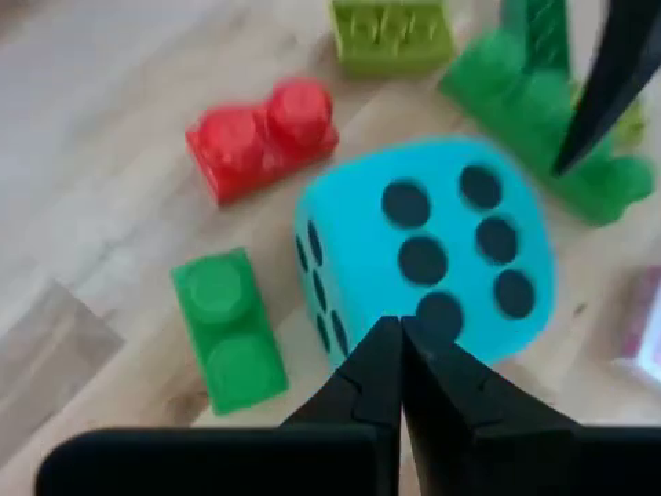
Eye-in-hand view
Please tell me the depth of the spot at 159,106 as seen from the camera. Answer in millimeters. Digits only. 215
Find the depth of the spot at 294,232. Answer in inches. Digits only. 8.6
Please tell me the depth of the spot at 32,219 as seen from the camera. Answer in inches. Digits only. 7.7
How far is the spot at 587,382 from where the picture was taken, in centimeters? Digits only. 23.5
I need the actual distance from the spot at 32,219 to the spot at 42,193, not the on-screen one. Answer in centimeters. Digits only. 1.2
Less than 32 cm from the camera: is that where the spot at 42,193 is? Yes.
